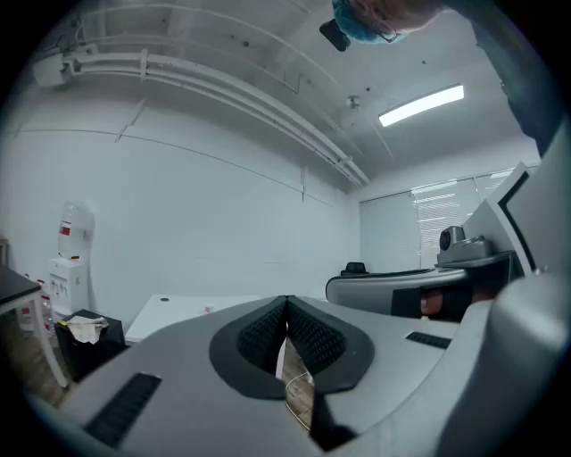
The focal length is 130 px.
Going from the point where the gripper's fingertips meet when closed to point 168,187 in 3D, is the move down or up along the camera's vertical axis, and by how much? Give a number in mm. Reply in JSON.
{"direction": "up", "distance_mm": 442}

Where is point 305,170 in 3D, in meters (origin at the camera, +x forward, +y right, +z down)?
(2.089, 0.337, -0.949)

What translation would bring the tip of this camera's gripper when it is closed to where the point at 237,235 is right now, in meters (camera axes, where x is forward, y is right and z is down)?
(1.271, -0.507, 0.013)

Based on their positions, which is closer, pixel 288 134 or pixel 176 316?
pixel 176 316

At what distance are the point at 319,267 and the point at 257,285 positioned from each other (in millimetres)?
1051

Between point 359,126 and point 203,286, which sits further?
point 359,126

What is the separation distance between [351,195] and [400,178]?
1.016 m

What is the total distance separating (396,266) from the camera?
1.779 m

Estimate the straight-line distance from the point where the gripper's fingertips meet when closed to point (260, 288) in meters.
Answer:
1.510

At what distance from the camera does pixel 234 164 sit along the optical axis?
1.425m

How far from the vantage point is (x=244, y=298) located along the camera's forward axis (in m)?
1.075

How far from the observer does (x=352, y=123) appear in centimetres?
202.6

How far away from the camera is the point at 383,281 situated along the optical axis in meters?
0.074

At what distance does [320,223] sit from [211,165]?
174.3 cm

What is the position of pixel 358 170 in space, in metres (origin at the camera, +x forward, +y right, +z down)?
(2.068, 1.272, -1.025)

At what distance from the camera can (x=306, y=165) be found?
84.33 inches

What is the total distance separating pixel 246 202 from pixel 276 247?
25.30 inches

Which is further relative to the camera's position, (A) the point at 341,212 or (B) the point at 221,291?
(A) the point at 341,212

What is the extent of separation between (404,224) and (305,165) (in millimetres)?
1928

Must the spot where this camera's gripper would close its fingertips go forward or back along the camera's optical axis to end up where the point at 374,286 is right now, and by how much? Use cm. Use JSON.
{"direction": "back", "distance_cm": 3.3}

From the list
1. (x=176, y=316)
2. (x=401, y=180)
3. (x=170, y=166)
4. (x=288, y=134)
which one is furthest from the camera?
(x=401, y=180)

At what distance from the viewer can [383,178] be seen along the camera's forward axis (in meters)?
2.176

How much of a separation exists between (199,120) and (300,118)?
3.975 ft

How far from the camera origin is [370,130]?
80.69 inches

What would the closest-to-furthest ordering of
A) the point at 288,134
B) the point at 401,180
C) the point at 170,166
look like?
the point at 170,166, the point at 288,134, the point at 401,180

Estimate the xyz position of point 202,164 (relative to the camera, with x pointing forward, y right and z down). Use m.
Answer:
(1.220, -0.865, -0.680)

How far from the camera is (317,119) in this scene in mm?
1964
